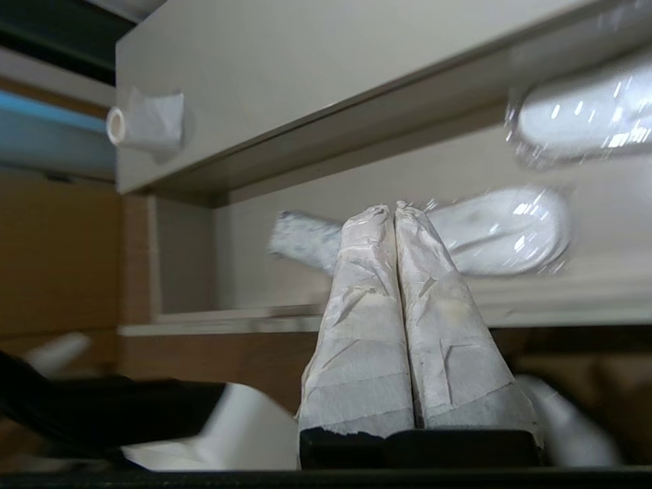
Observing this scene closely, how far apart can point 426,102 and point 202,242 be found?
64.2 centimetres

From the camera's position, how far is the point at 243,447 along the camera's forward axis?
1.015 ft

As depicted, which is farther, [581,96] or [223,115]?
[223,115]

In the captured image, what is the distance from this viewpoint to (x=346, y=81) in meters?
0.56

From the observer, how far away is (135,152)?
89.1 centimetres

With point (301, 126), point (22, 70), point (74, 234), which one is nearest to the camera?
point (301, 126)

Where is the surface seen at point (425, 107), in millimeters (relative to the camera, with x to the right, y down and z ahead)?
(143, -195, 622)

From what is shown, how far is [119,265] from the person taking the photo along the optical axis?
2.15 m

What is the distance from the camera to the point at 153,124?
0.78 metres

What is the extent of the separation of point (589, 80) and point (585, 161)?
0.10 meters

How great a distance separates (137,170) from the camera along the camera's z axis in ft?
2.92

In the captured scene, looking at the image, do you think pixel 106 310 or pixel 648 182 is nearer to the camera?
pixel 648 182

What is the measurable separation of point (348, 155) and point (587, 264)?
1.449 feet

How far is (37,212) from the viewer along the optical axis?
76.39 inches

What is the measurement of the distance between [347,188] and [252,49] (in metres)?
0.28

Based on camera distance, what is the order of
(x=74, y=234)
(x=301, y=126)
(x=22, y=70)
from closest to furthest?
1. (x=301, y=126)
2. (x=22, y=70)
3. (x=74, y=234)

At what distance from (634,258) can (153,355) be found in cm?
182.8

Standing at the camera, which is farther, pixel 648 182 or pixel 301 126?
pixel 301 126

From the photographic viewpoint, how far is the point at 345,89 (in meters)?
0.57

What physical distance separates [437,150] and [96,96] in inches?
40.12

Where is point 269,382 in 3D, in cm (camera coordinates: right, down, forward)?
(-18.3, 45.0, 145.3)

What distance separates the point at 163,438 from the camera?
317 mm

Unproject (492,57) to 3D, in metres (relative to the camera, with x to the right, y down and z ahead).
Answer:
(0.188, -0.211, 0.484)
